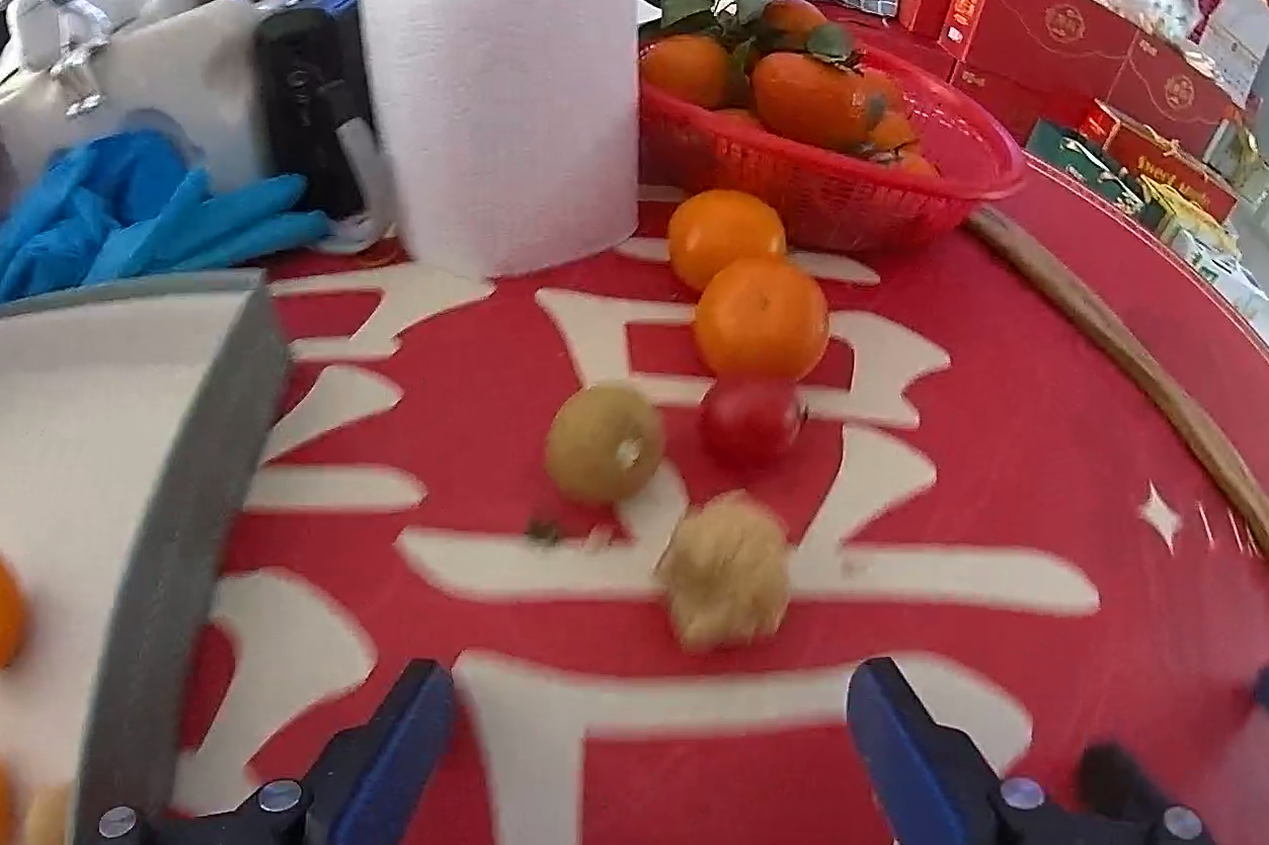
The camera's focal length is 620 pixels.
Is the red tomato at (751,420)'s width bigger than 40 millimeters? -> no
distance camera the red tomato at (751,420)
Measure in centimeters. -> Its depth is about 14.2 centimeters.
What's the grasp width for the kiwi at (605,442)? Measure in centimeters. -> Roughly 2.5 centimeters.
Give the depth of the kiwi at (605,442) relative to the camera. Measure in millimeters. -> That's 128 millimeters.
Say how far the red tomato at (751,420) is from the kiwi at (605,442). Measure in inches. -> Just about 1.4 inches.
